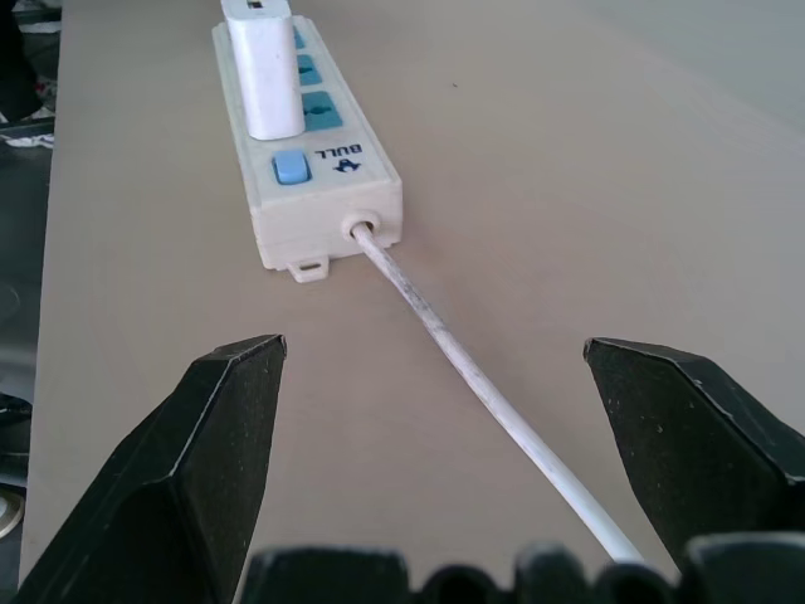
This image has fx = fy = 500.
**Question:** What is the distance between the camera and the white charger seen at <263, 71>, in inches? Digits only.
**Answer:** 7.3

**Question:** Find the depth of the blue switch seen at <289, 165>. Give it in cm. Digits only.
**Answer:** 19.3

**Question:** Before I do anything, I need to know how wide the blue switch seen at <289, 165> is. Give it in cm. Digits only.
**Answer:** 1.4

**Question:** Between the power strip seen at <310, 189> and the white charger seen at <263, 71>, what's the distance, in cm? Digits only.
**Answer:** 4.7

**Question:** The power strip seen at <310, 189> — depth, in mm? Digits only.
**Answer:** 190

